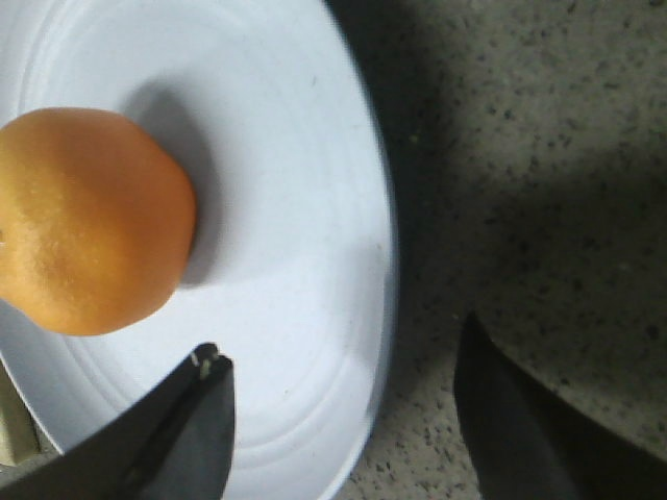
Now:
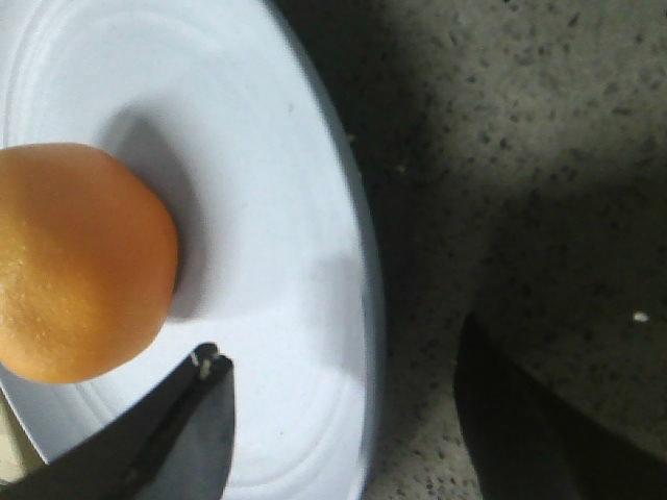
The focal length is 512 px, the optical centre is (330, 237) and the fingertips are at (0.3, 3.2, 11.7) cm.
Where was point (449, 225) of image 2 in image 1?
[456, 189]
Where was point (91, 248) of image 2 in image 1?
[121, 202]
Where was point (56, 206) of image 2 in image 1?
[91, 162]
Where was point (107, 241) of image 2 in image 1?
[136, 197]
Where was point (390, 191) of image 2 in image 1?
[401, 158]
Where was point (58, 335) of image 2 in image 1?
[86, 284]
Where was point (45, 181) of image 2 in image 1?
[80, 139]
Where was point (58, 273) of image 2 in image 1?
[92, 223]
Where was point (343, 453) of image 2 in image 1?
[349, 404]
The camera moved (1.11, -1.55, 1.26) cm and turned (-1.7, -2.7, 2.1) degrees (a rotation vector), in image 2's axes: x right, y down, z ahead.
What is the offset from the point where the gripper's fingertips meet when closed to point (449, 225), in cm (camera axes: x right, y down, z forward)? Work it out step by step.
In image 1: (456, 189)
Lens distortion: small
Corrected for the turn = (456, 189) rotated by (1.7, 2.7, -2.1) degrees = (480, 168)
Parallax in y = 168 - 225 = -57 px
Pixels from centre = 168 - 237 = -69 px
Depth = (focal length * move down - pixels from centre * move ahead) / parallax = (512 * (-1.55) - (-69) * 1.26) / (-57) = (-793.6 - (-86.94)) / (-57) = -706.66 / (-57) = 12.4 cm
Right of the camera = (x - centre x) * depth / focal length = (449 - 330) * 12.4 / 512 = 2.9 cm
Down from the camera = (y - centre y) * depth / focal length = (225 - 237) * 12.4 / 512 = -0.3 cm
Offset = (right, down, depth) - fingertips = (2.9, -0.3, 12.4) - (0.3, 3.2, 11.7) = (2.6, -3.5, 0.7) cm
Between the fingers? no
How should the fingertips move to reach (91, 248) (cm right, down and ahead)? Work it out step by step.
In image 1: (121, 202)
Lens distortion: small
Corrected for the turn = (121, 202) rotated by (1.7, 2.7, -2.1) degrees = (147, 195)
Parallax in x = 147 - 91 = 56 px
Pixels from centre = 147 - 330 = -183 px
Depth = (focal length * move right - pixels from centre * move ahead) / parallax = (512 * 1.11 - (-183) * 1.26) / 56 = (568.32 - (-230.58)) / 56 = 798.9 / 56 = 14.3 cm
Right of the camera = (x - centre x) * depth / focal length = (91 - 330) * 14.3 / 512 = -6.7 cm
Down from the camera = (y - centre y) * depth / focal length = (248 - 237) * 14.3 / 512 = 0.3 cm
Offset = (right, down, depth) - fingertips = (-6.7, 0.3, 14.3) - (0.3, 3.2, 11.7) = (-7.0, -2.9, 2.6) cm
Between the fingers? no
